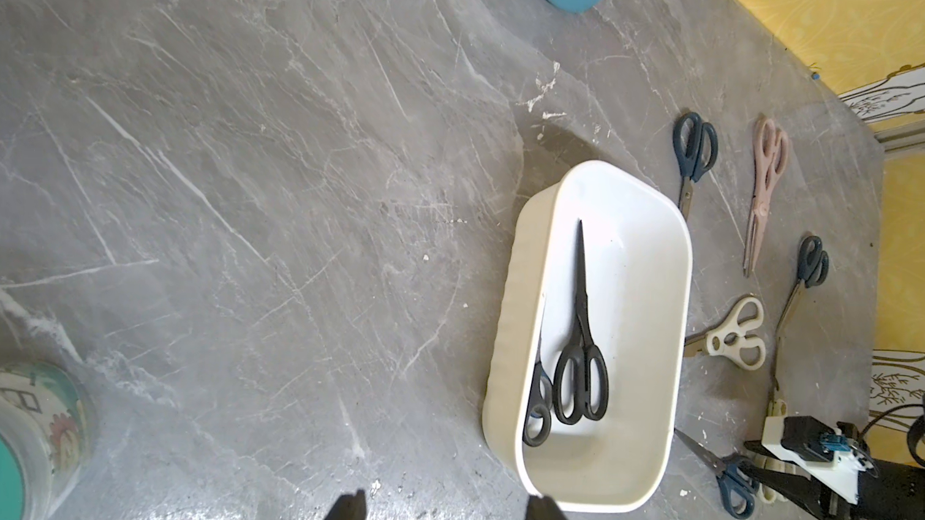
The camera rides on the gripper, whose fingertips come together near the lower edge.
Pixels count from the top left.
The forward offset of the black scissors seen at (580, 352) from the gripper's fingertips along the approach axis is 24.2 cm.
To center on the black scissors seen at (580, 352), the arm must translate right.
